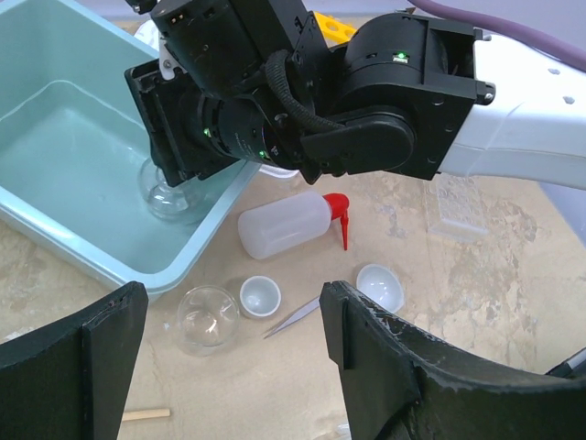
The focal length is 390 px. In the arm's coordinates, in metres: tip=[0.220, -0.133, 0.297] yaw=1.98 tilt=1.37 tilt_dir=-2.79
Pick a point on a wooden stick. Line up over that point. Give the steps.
Wooden stick: pixel (150, 412)
Going straight down, the gripper lands at: (174, 392)
Error right in the image ≈ -0.021 m
Error up in the image ≈ -0.019 m
Image right, in the arm's axes = (cos(yaw), sin(yaw)) = (cos(1.98), sin(1.98)) = (-0.398, 0.917)
Image up, in the arm's axes = (-sin(yaw), cos(yaw)) = (-0.917, -0.398)
Move = error right · image right + error up · image up = -0.021 · (-0.398, 0.917) + (-0.019) · (-0.917, -0.398) = (0.026, -0.012) m
Goal = tip + move = (0.220, -0.133) + (0.026, -0.012) = (0.246, -0.145) m
Distance to move = √(0.026² + (-0.012)²) = 0.029 m
Lined up to begin with (within 0.02 m)? 0.029 ≥ 0.02, so no
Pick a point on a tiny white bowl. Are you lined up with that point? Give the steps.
Tiny white bowl: pixel (261, 293)
Going straight down, the gripper lands at: (174, 392)
Error right in the image ≈ 0.080 m
Error up in the image ≈ 0.099 m
Image right, in the arm's axes = (cos(yaw), sin(yaw)) = (cos(1.98), sin(1.98)) = (-0.398, 0.917)
Image up, in the arm's axes = (-sin(yaw), cos(yaw)) = (-0.917, -0.398)
Move = error right · image right + error up · image up = 0.080 · (-0.398, 0.917) + 0.099 · (-0.917, -0.398) = (-0.123, 0.034) m
Goal = tip + move = (0.220, -0.133) + (-0.123, 0.034) = (0.097, -0.099) m
Distance to move = √((-0.123)² + 0.034²) = 0.128 m
Lined up (within 0.02 m)? 0.128 ≥ 0.02, so no
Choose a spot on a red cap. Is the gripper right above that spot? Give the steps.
Red cap: pixel (336, 199)
Going straight down, the gripper lands at: (174, 392)
Error right in the image ≈ 0.176 m
Error up in the image ≈ 0.230 m
Image right, in the arm's axes = (cos(yaw), sin(yaw)) = (cos(1.98), sin(1.98)) = (-0.398, 0.917)
Image up, in the arm's axes = (-sin(yaw), cos(yaw)) = (-0.917, -0.398)
Move = error right · image right + error up · image up = 0.176 · (-0.398, 0.917) + 0.230 · (-0.917, -0.398) = (-0.281, 0.070) m
Goal = tip + move = (0.220, -0.133) + (-0.281, 0.070) = (-0.061, -0.063) m
Distance to move = √((-0.281)² + 0.070²) = 0.290 m
Lined up (within 0.02 m)? 0.290 ≥ 0.02, so no
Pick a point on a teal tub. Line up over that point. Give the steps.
Teal tub: pixel (2, 100)
Going straight down, the gripper lands at: (174, 392)
Error right in the image ≈ -0.220 m
Error up in the image ≈ 0.275 m
Image right, in the arm's axes = (cos(yaw), sin(yaw)) = (cos(1.98), sin(1.98)) = (-0.398, 0.917)
Image up, in the arm's axes = (-sin(yaw), cos(yaw)) = (-0.917, -0.398)
Move = error right · image right + error up · image up = -0.220 · (-0.398, 0.917) + 0.275 · (-0.917, -0.398) = (-0.165, -0.311) m
Goal = tip + move = (0.220, -0.133) + (-0.165, -0.311) = (0.055, -0.444) m
Distance to move = √((-0.165)² + (-0.311)²) = 0.352 m
Lined up to begin with (within 0.02 m)? 0.352 ≥ 0.02, so no
